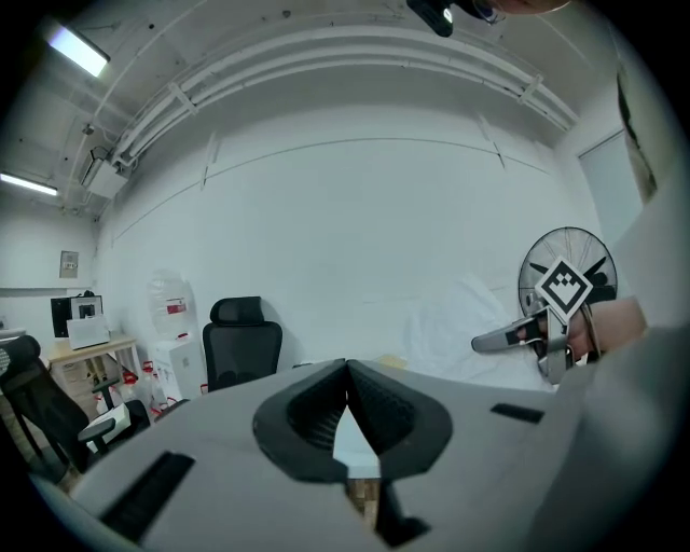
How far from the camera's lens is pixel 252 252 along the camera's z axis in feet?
3.15

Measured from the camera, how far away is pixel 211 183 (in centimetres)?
101.4

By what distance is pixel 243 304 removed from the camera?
88.2 centimetres

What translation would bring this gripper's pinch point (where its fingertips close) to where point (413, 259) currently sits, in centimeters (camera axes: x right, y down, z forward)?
(38.1, -15.3, 76.8)

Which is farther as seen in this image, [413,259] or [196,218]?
[196,218]

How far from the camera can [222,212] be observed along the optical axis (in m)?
0.99

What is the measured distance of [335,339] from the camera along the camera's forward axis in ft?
2.96

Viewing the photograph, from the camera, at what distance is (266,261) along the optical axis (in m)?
0.95

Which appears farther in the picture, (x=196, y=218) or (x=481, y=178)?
(x=196, y=218)

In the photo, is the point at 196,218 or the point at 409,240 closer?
the point at 409,240

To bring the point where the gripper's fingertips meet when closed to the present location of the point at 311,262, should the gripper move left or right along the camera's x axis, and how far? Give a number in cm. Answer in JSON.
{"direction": "left", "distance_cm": 20.2}

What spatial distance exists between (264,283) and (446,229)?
1.16m

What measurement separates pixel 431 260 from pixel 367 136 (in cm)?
94.9

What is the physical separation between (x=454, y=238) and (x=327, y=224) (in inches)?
30.23

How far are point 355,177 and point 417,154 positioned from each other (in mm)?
472

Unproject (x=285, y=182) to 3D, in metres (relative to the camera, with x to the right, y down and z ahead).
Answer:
(-0.393, -0.623, 0.954)

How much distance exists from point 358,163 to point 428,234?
0.63m

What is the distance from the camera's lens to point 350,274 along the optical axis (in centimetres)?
90.6

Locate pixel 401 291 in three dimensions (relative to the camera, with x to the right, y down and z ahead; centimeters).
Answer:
(31.8, 8.3, 88.0)

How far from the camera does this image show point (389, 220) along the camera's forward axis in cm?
89.4

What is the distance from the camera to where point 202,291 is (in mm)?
991

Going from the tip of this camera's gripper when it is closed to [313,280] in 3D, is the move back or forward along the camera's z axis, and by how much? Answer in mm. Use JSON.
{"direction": "forward", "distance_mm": 813}

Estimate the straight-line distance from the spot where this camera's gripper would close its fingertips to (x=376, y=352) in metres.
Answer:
0.87

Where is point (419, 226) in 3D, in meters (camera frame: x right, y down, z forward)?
(0.438, -0.291, 0.878)

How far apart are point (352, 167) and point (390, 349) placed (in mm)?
1137
